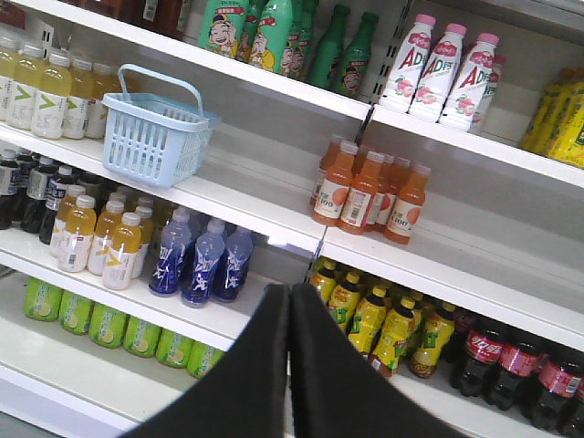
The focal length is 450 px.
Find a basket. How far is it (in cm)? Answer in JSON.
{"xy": [157, 134], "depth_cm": 89.7}
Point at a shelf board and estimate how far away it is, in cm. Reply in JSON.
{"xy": [484, 146], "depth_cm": 83.7}
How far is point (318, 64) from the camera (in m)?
1.146
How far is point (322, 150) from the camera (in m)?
1.253
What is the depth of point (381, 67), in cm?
117.0
